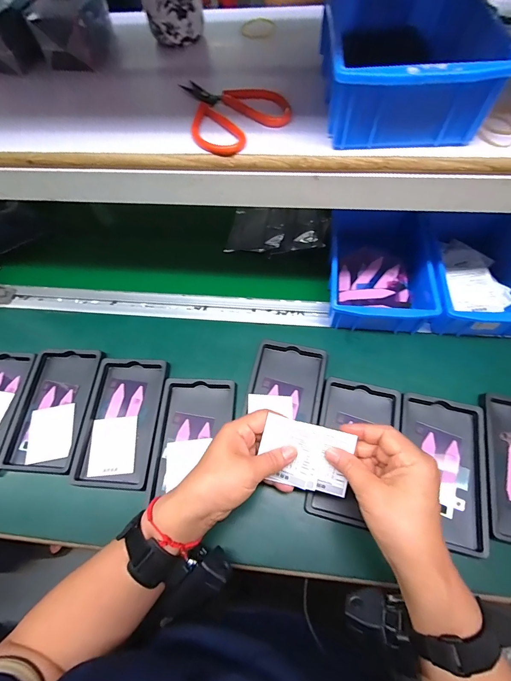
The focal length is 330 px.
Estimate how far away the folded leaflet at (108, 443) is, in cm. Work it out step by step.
Edges: (111, 418), (111, 476)
Real span across the line of sight: about 7.2 cm
Apparent span = 476 - 418 = 58 px
Distance from the camera = focal length * real span / apparent span = 330 * 7.2 / 58 = 41.0 cm
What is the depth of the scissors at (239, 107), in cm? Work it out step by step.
Edges: (182, 89), (288, 102)
Real span across the line of sight: about 10.4 cm
Apparent span = sqrt((288 - 182)^2 + (102 - 89)^2) = 107 px
Distance from the camera = focal length * real span / apparent span = 330 * 10.4 / 107 = 32.1 cm
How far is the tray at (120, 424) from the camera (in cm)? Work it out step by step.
Edges: (131, 360), (106, 488)
Real span across the line of sight: about 16.6 cm
Apparent span = sqrt((131 - 106)^2 + (488 - 360)^2) = 130 px
Distance from the camera = focal length * real span / apparent span = 330 * 16.6 / 130 = 42.1 cm
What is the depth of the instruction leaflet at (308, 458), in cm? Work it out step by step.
Edges: (263, 427), (354, 452)
Real span across the line of sight: about 9.4 cm
Apparent span = sqrt((354 - 263)^2 + (452 - 427)^2) = 94 px
Distance from the camera = focal length * real span / apparent span = 330 * 9.4 / 94 = 33.0 cm
